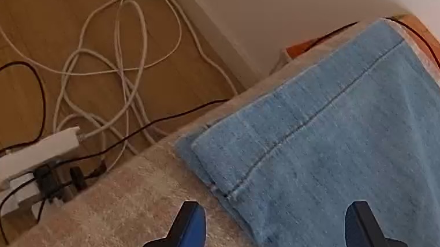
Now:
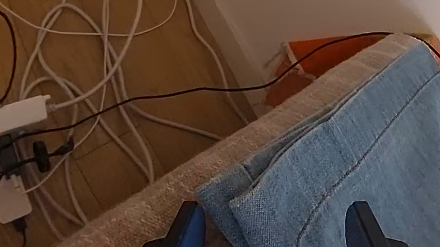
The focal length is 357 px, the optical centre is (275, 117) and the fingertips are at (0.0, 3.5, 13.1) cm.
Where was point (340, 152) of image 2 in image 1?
[290, 112]
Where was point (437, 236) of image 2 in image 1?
[407, 179]
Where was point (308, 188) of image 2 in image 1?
[260, 137]
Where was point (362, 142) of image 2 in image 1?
[314, 103]
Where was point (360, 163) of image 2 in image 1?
[312, 119]
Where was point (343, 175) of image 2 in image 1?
[294, 128]
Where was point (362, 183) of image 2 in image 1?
[317, 135]
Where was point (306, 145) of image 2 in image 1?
[257, 107]
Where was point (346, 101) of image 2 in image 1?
[297, 74]
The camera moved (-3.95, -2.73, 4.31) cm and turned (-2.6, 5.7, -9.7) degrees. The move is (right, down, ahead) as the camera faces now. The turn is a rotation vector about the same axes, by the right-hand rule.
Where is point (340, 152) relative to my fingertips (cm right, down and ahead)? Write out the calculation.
In image 1: (290, 112)
Lens distortion: small
With the camera's turn undone = (290, 112) rotated by (2.6, -5.7, 9.7) degrees = (257, 95)
Parallax in x = 257 − 340 = -83 px
Pixels from centre = 257 − 275 = -18 px
Depth = (focal length × move right − pixels from centre × move ahead) / parallax = (357 × (-3.95) − (-18) × 4.31) / (-83) = (-1410.15 − (-77.58)) / (-83) = -1332.57 / (-83) = 16.1 cm
Right of the camera = (x − centre x) × depth / focal length = (340 − 275) × 16.1 / 357 = 2.9 cm
Down from the camera = (y − centre y) × depth / focal length = (152 − 117) × 16.1 / 357 = 1.6 cm
Offset = (right, down, depth) − fingertips = (2.9, 1.6, 16.1) − (0.0, 3.5, 13.1) = (2.9, -1.9, 3.0) cm
Would the fingertips close on that exact spot? no
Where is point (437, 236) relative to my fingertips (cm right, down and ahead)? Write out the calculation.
In image 1: (407, 179)
Lens distortion: too large to triangulate
Depth by eye ≈ 20.1 cm
Right of the camera ≈ 10.3 cm
Down from the camera ≈ 7.6 cm
Offset = (right, down, depth) − fingertips = (10.3, 7.6, 20.1) − (0.0, 3.5, 13.1) = (10.3, 4.1, 7.0) cm
Would the fingertips close on that exact spot? no
